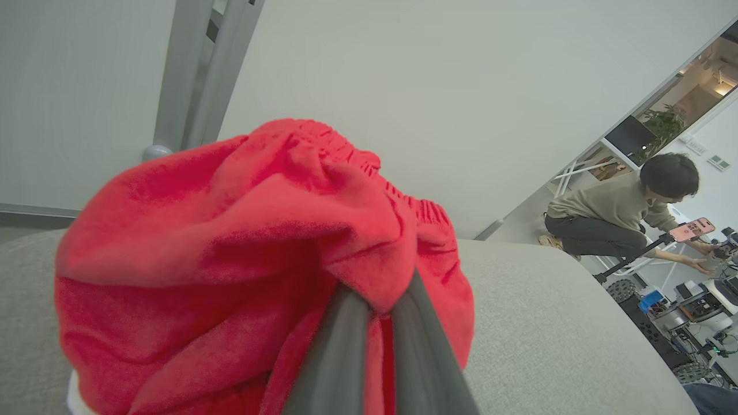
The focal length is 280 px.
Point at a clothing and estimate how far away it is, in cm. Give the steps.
Pixel: (611, 202)
Edges: (611, 223), (618, 176)
Apparent size = sqrt((618 - 611)^2 + (223 - 176)^2) = 48 px
Real size: about 26.2 cm
Depth = focal length * real size / apparent size = 280 * 26.2 / 48 = 152.8 cm
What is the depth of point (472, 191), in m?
0.78
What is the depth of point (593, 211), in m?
1.62
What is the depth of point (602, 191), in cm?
158.3
